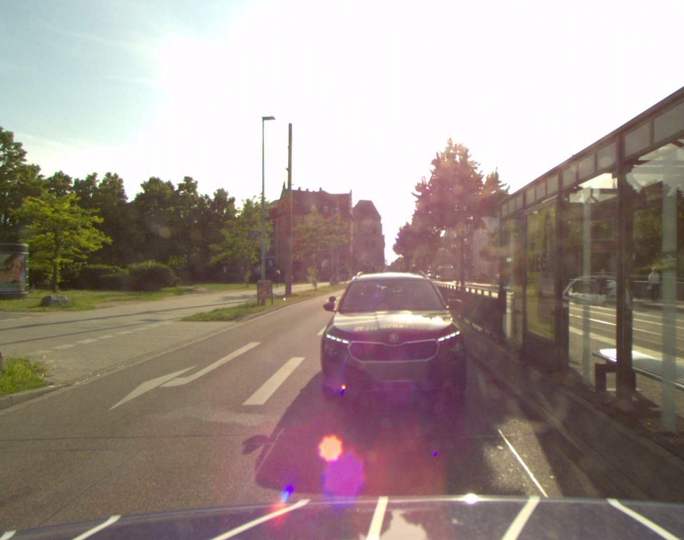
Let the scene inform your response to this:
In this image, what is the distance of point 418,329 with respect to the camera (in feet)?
17.9

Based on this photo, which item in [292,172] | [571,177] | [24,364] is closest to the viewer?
[571,177]

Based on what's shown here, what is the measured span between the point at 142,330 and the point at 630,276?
12.3 m

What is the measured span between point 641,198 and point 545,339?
8.98 ft

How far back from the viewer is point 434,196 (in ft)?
48.6

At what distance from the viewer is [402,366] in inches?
197

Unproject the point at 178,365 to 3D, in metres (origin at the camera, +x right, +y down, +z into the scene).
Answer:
(-3.03, 1.80, 8.77)

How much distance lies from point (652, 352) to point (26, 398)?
9.66m

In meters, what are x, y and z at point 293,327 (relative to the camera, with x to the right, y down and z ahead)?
(-1.40, 1.78, 13.85)

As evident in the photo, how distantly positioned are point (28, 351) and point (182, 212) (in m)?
50.4

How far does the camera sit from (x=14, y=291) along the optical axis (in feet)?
71.2

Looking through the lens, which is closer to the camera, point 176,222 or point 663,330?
point 663,330

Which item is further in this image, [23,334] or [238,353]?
[23,334]

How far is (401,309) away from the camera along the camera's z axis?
7.12 meters

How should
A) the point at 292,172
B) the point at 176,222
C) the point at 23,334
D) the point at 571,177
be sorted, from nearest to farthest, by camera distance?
the point at 571,177, the point at 23,334, the point at 292,172, the point at 176,222

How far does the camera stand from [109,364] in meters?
8.80

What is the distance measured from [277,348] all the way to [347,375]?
5.63 m

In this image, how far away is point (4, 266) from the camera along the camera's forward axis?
21.3 meters

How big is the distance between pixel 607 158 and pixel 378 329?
10.1 ft

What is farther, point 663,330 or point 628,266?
point 628,266

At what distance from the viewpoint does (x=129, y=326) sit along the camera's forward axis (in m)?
13.8

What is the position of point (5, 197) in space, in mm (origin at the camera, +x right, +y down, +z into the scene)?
(-28521, -6117, 41358)

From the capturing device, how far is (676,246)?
9.86 feet
